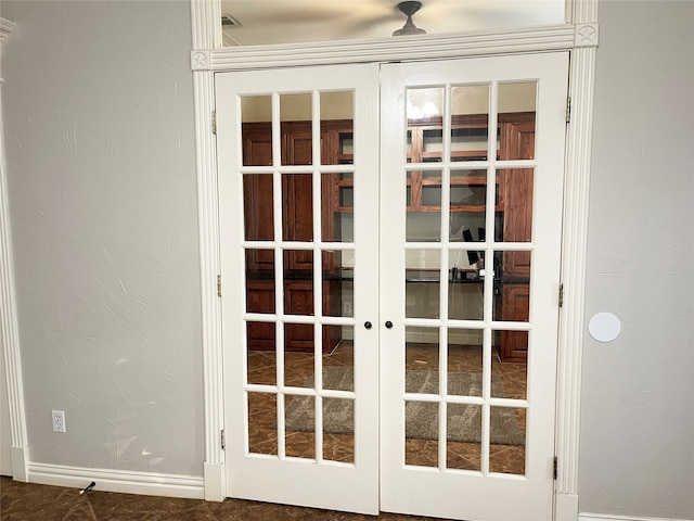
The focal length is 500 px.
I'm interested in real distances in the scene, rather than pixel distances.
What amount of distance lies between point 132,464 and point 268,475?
2.37 feet

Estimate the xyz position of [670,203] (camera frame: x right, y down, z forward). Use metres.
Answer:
(1.30, -0.23, 2.02)

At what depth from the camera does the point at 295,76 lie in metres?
2.24

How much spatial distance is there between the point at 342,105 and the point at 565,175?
3.29 ft

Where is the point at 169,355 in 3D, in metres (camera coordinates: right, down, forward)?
(-0.87, 0.47, 2.47)

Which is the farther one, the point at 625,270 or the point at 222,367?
the point at 222,367

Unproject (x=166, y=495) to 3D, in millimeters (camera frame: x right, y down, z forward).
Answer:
(-910, 1184, 2523)

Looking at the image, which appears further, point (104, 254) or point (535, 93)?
point (104, 254)

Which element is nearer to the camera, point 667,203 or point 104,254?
point 667,203

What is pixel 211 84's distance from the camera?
2295 mm

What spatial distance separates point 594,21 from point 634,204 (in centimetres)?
75

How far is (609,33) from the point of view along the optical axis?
1.98 meters

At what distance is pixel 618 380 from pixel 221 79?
2184 millimetres

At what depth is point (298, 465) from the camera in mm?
2418

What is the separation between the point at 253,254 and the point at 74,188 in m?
0.97

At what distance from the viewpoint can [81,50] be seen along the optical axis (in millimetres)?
2393

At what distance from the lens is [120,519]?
234cm

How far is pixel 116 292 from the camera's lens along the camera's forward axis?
2.50 meters

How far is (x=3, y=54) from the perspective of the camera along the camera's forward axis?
2.46m

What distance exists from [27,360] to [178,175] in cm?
131

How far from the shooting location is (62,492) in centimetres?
259
